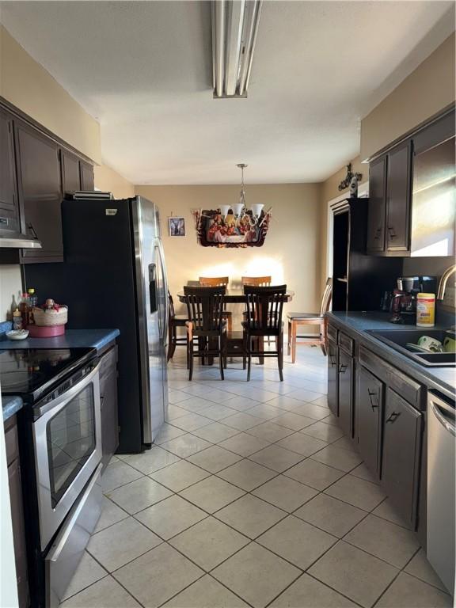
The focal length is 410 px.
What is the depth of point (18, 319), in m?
2.523
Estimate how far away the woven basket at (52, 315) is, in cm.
249.0
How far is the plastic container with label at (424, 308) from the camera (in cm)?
265.4
